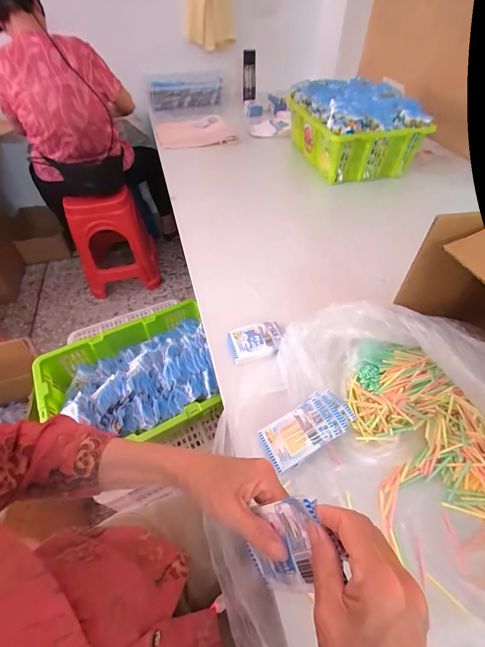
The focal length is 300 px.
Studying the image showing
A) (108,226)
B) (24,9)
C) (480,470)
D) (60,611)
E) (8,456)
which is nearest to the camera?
(60,611)

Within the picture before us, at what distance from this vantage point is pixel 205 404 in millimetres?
712

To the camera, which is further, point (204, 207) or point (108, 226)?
point (204, 207)

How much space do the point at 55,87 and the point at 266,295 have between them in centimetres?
119.7

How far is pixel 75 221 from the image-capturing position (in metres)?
1.249

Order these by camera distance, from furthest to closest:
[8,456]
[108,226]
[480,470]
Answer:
[108,226] > [480,470] > [8,456]

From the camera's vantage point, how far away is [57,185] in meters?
1.283

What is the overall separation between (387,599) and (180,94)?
1852mm

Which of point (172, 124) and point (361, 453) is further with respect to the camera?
point (172, 124)

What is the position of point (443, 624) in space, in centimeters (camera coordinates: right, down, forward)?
(21.7, 32.6, 32.3)

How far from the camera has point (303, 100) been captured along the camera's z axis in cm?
109.0

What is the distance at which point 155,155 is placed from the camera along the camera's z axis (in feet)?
4.619

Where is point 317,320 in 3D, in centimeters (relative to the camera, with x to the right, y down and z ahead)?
(13.4, -0.6, 53.7)

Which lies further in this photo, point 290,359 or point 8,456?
point 290,359

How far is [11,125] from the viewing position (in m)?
1.136

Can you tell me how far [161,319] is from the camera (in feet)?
3.043

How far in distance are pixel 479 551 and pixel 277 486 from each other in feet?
1.023

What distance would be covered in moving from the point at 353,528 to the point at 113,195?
1433 millimetres

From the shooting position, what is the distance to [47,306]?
4.988 ft

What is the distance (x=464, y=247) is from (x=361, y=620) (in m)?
0.430

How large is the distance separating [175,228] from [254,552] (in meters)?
1.809

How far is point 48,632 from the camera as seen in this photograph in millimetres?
211

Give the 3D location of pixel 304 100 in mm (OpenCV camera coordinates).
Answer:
(225, -802, 1075)
